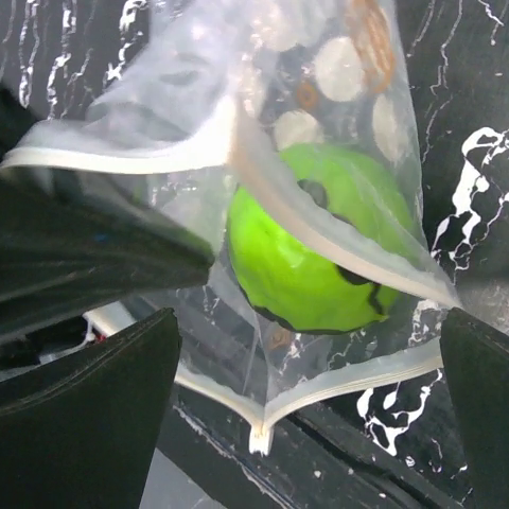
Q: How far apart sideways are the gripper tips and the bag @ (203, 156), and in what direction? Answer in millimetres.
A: 22 left
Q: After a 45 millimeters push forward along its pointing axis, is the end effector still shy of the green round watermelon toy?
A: No
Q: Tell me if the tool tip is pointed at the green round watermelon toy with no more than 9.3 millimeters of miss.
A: No
